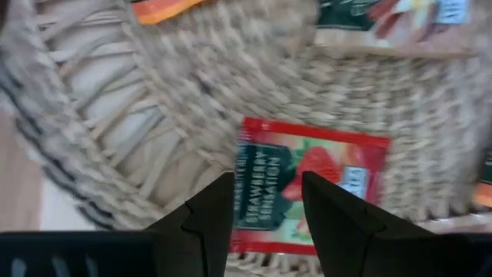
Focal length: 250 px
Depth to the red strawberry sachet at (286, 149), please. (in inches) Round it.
~5 inches

